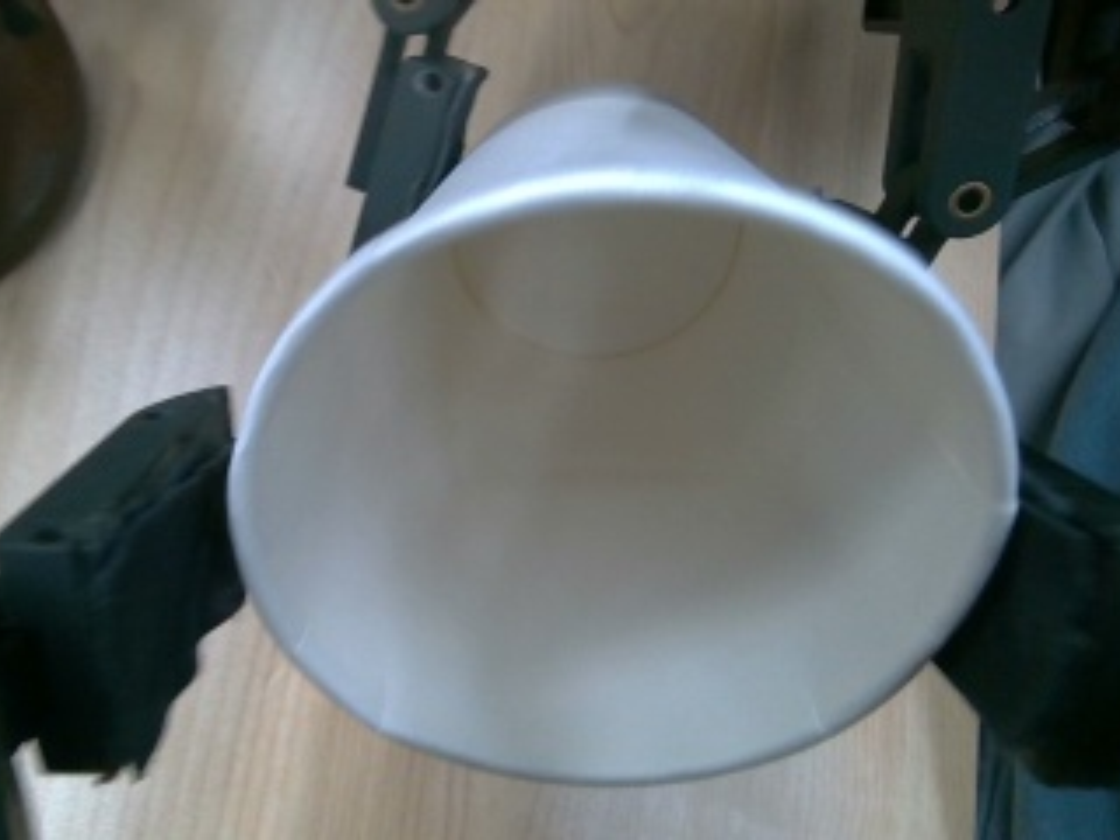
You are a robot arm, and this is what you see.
1. i need the depth for the white paper cup at (624, 474)
about 0.127 metres
2. Find the true width of the white paper cup at (624, 474).
about 0.068 metres
